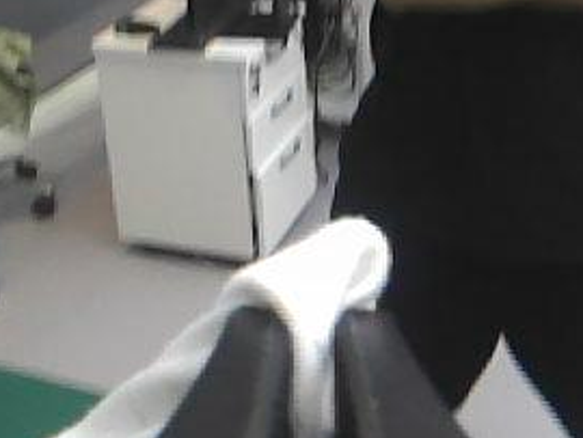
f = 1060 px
Am I right that pixel 24,408 is closer to the camera than pixel 236,11, or not? Yes
For this image, is pixel 510,262 less than 2 m away from the camera? Yes
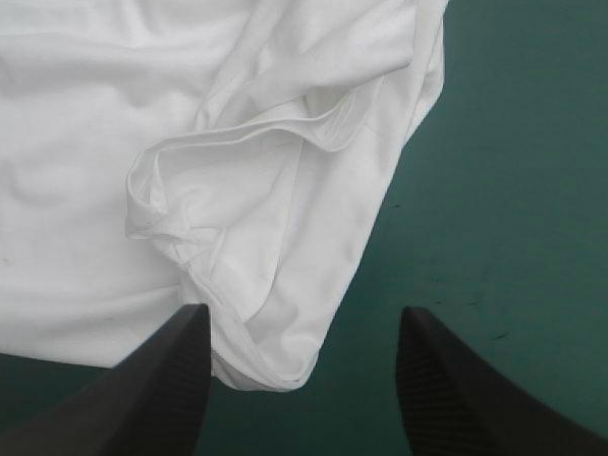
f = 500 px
For this image, is pixel 366,293 less than 0.45 m away from the camera? Yes
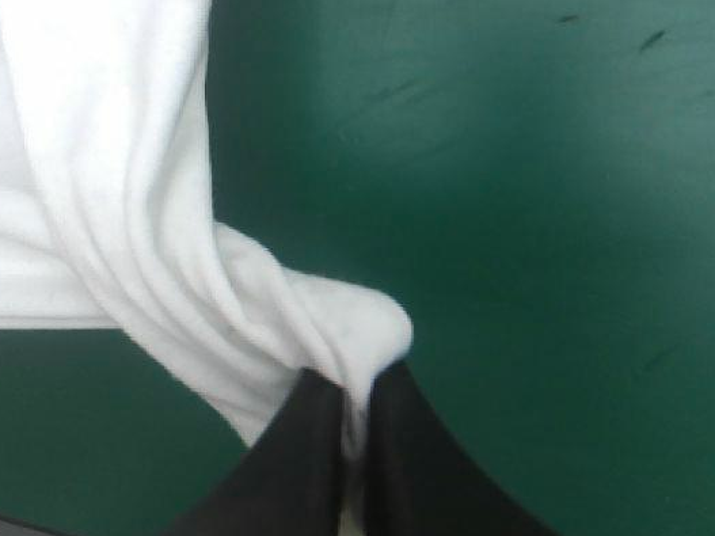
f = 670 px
For this image, is pixel 548,90 less than 0.25 m away from the camera? Yes
